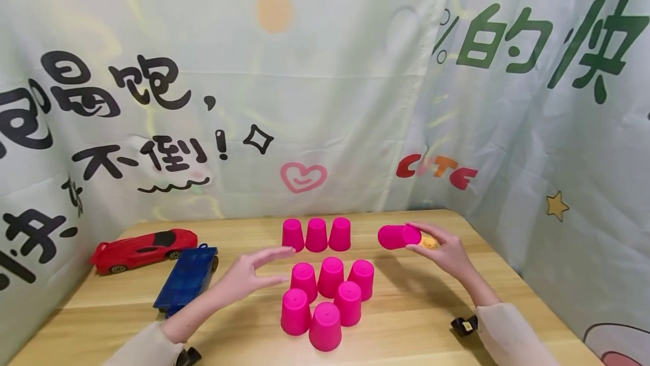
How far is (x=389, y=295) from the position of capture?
1.651 ft

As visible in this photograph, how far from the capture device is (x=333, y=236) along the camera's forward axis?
610 mm

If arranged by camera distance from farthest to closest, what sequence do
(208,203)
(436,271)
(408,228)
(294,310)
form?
(208,203) > (436,271) > (408,228) > (294,310)

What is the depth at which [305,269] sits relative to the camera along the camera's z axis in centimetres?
46.7

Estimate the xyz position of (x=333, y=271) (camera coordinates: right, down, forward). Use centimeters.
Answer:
(2.4, 19.3, 46.6)

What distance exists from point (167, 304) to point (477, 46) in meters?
0.840

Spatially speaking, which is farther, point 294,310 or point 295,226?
point 295,226

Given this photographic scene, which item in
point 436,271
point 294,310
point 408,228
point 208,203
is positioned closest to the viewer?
point 294,310

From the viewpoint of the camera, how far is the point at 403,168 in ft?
2.192

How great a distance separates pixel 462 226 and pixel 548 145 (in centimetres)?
31.4

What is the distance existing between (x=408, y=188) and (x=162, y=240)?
0.675 meters

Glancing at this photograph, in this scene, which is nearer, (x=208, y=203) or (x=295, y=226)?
(x=295, y=226)

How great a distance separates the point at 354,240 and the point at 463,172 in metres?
0.373

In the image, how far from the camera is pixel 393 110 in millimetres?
553

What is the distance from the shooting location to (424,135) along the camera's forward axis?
618mm

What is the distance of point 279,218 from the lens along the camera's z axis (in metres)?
0.738

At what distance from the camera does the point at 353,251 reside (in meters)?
0.609

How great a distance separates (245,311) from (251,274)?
14.5 cm

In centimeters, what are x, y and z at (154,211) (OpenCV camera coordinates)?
(-47.1, 8.9, 67.4)

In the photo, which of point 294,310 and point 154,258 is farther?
point 154,258

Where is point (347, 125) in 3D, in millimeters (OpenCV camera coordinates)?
(62, -147, 552)

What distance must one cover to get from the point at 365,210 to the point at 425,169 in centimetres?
22.4

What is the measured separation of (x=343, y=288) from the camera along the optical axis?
432 mm
